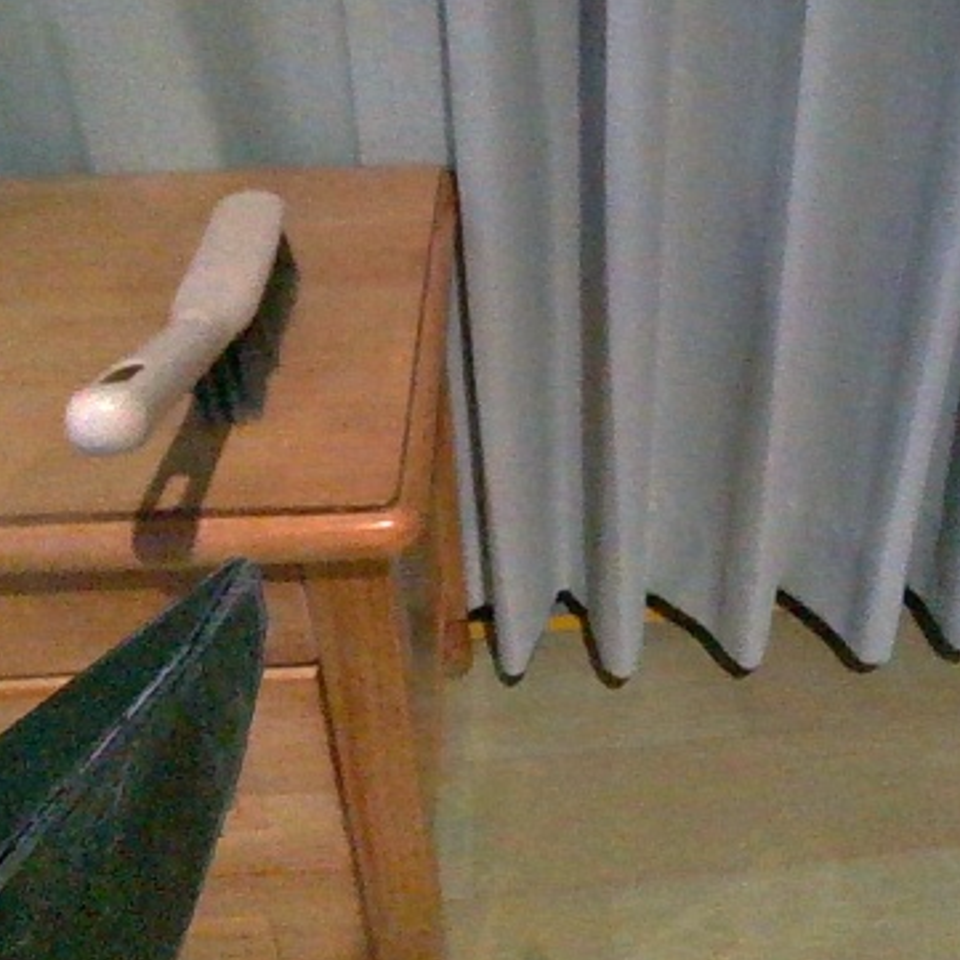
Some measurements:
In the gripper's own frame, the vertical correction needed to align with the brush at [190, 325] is 5 in down.
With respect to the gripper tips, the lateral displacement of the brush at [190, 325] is 7 in to the left.
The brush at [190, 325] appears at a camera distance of 17 in.
